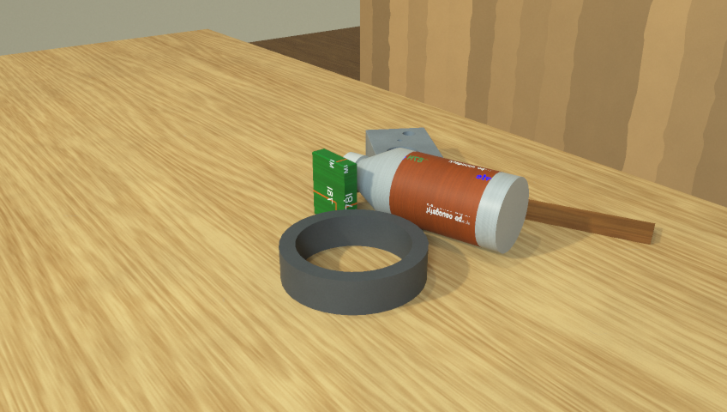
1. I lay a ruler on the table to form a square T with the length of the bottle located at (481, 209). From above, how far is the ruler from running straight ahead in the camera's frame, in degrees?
35°.
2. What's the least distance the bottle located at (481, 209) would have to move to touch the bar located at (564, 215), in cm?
2.6 cm.
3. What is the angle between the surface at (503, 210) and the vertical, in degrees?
2°.
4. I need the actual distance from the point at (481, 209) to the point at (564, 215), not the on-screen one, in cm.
9.9 cm.
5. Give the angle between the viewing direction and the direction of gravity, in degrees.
65°.
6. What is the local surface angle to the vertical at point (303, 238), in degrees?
1°.
